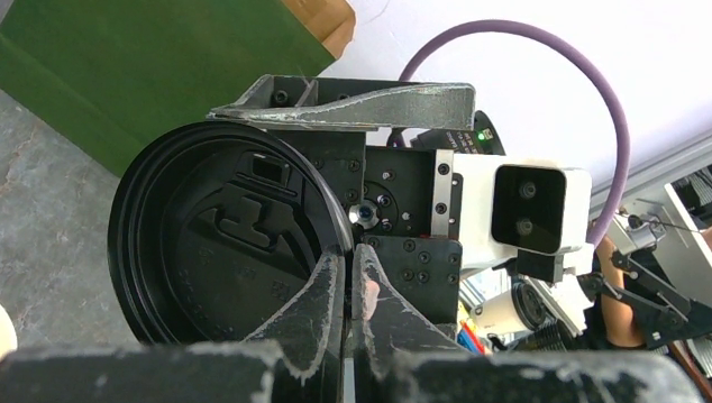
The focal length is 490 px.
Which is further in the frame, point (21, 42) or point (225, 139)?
point (21, 42)

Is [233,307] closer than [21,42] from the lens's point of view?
Yes

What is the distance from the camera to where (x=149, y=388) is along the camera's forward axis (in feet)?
0.106

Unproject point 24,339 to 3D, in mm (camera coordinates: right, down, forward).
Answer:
(-254, 106, 369)

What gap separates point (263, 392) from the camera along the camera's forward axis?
0.034 meters

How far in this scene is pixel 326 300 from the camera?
99mm

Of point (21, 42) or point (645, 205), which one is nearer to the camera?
point (21, 42)

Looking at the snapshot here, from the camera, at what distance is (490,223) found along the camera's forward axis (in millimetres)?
260

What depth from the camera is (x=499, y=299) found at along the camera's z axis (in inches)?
35.71

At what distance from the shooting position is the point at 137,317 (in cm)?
17.3

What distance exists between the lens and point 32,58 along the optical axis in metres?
0.426

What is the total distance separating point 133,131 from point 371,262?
409 millimetres

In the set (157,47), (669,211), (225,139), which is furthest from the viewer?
(669,211)

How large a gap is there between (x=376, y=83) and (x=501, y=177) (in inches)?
3.36

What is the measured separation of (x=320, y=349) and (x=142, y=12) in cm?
39.0

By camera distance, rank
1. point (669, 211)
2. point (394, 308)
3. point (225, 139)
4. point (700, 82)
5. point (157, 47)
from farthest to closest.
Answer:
point (669, 211), point (700, 82), point (157, 47), point (225, 139), point (394, 308)

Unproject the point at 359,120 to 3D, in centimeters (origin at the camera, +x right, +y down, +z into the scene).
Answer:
(0.2, -3.3, 19.5)

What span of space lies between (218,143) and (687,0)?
0.642 meters

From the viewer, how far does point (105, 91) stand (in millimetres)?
438

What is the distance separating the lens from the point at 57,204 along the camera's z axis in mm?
439

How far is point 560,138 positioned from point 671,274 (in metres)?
0.573

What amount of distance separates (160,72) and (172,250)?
29.1 centimetres

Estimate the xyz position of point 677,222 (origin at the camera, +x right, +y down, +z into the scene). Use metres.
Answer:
(0.582, 0.039, 0.872)
